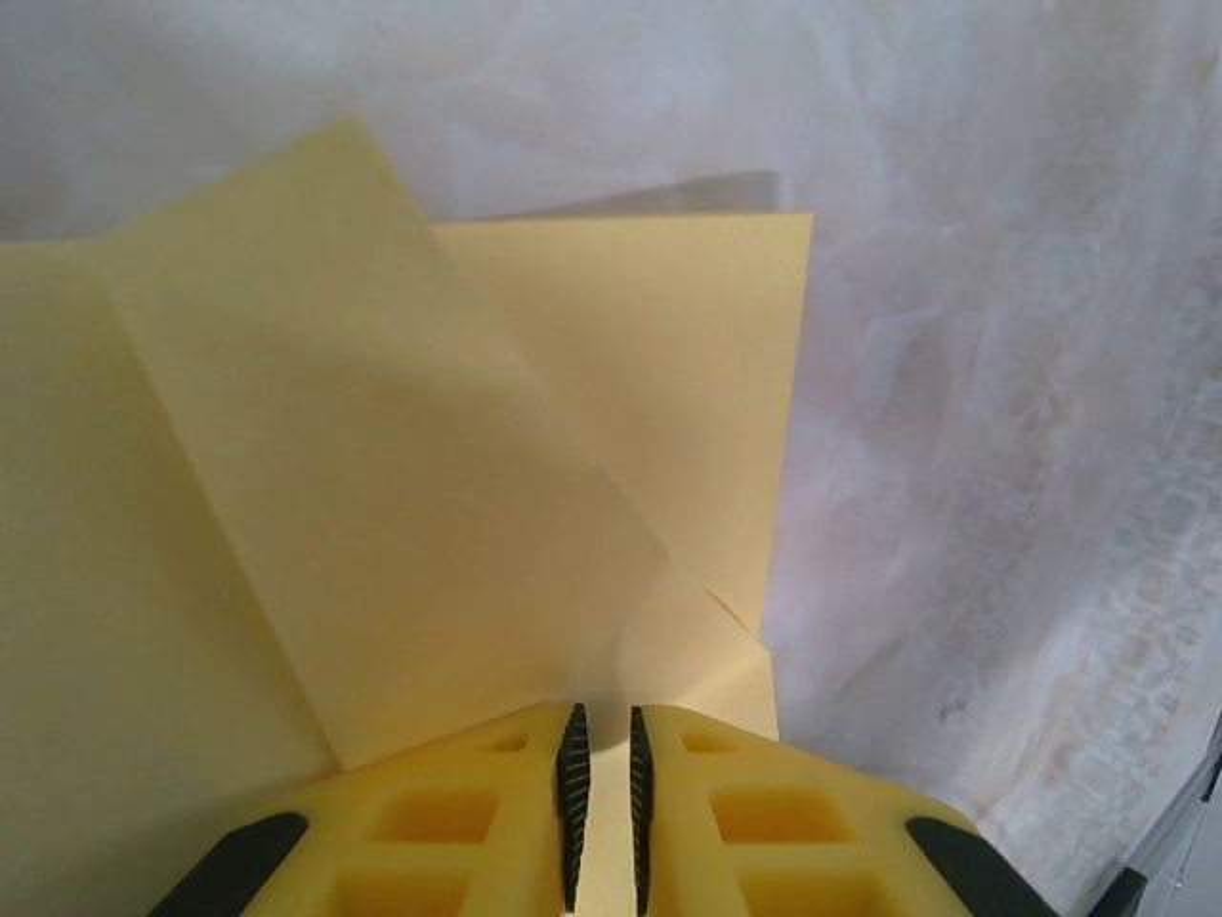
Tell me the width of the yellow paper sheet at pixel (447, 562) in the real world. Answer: Around 3.2cm.
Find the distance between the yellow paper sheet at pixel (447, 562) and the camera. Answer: Around 7.5cm.
